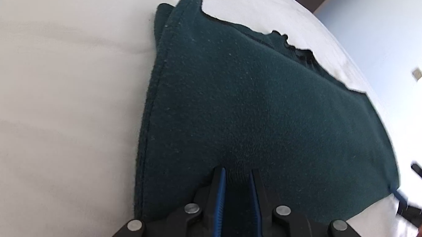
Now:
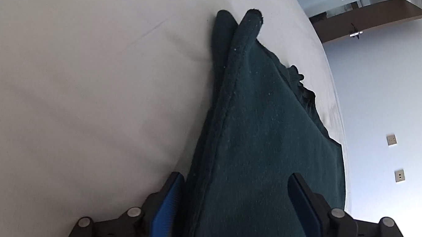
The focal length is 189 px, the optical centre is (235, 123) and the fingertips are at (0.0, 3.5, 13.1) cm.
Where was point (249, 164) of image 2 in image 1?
[215, 131]
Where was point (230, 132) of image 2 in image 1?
[168, 99]
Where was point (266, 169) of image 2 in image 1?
[247, 134]
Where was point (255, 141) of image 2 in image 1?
[217, 105]
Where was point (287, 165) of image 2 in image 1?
[288, 122]
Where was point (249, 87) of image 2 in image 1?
[194, 53]
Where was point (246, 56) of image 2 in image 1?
[184, 27]
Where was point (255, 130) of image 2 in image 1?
[213, 92]
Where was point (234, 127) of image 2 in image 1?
[172, 93]
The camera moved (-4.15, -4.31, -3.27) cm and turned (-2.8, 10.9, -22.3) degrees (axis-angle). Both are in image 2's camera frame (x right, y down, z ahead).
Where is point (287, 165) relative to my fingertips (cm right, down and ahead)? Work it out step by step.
Same point in image 1: (288, 122)
Lens distortion: small
Without the rotation = (288, 122) rotated by (2.8, -10.9, 22.3) degrees = (250, 126)
Disparity in y = 126 - 165 = -39 px
Pixels from centre = 126 - 123 = 3 px
Depth = (focal length * move down - pixels from centre * move ahead) / disparity = (189 * (-4.31) - 3 * (-3.27)) / (-39) = (-814.59 - (-9.81)) / (-39) = -804.78 / (-39) = 20.6 cm
Right of the camera ~ 6.0 cm
Down from the camera ~ 4.8 cm
Offset = (right, down, depth) - fingertips = (6.0, 4.8, 20.6) - (0.0, 3.5, 13.1) = (6.0, 1.3, 7.5) cm
Would the fingertips close on that exact spot? no
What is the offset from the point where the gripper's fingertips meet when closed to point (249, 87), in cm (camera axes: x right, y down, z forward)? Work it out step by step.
Same point in image 1: (194, 53)
Lens distortion: small
Without the rotation = (194, 53) rotated by (2.8, -10.9, 22.3) degrees = (188, 21)
Disparity in y = 21 - 87 = -66 px
Pixels from centre = 21 - 123 = -102 px
Depth = (focal length * move down - pixels from centre * move ahead) / disparity = (189 * (-4.31) - (-102) * (-3.27)) / (-66) = (-814.59 - 333.54) / (-66) = -1148.13 / (-66) = 17.4 cm
Right of the camera = (x - centre x) * depth / focal length = (249 - 235) * 17.4 / 189 = 1.3 cm
Down from the camera = (y - centre y) * depth / focal length = (87 - 123) * 17.4 / 189 = -3.3 cm
Offset = (right, down, depth) - fingertips = (1.3, -3.3, 17.4) - (0.0, 3.5, 13.1) = (1.3, -6.8, 4.3) cm
Would the fingertips close on that exact spot? no
